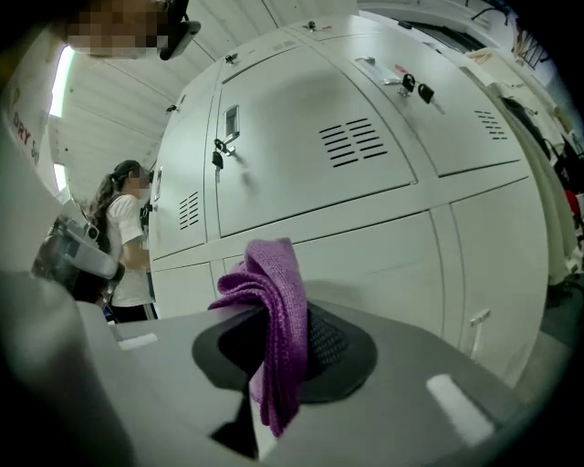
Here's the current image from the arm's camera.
[request] Find which of point 411,228 and the locker doors @ 300,163 lies farther from the camera. Reply in plain English.
[reply] The locker doors @ 300,163 is deeper.
[request] I'd like the distance from the camera to point 257,211. Report lengths in centimetres. Reply in plain English.
[reply] Approximately 17.4 cm.
[request] camera distance: point 186,264 less than point 413,187?
[reply] no
[request] how far away is point 202,218 from the camera in this shot
Report lengths in centimetres. Reply in plain English.
[reply] 21.0 cm or so.
[request] What is the distance between the locker doors @ 300,163 and point 411,228, measured point to point (centimetres)? Reply in plain English.
[reply] The distance is about 14.5 cm.
[request] Quick one: depth of point 237,184 (centimetres)? Reply in plain English.
[reply] Point 237,184 sits about 19.0 cm away.
[request] Checking: how far is point 202,218 from point 186,264 (centimetres)? Reply in plain English.
[reply] Just about 9.4 cm.
